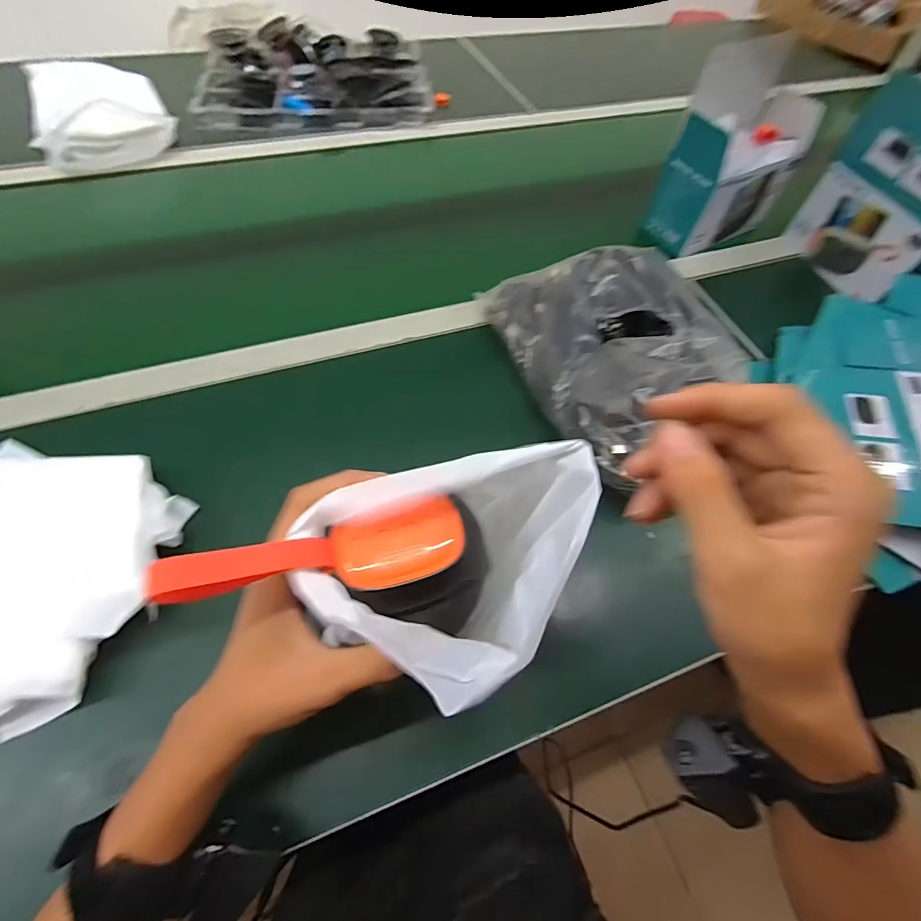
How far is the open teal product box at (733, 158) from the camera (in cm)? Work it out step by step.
Edge pixels: (786, 33), (697, 253)
Actual span ~ 30.5 cm
Span in pixels = sqrt((786 - 697)**2 + (253 - 33)**2) = 237 px
Focal length ~ 450 px
Depth = focal length * actual span / span in pixels = 450 * 30.5 / 237 = 57.9 cm
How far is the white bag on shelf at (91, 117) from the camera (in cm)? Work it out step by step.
Edge pixels: (31, 119), (177, 119)
Actual span ~ 22.2 cm
Span in pixels = 177 - 31 = 146 px
Depth = focal length * actual span / span in pixels = 450 * 22.2 / 146 = 68.4 cm
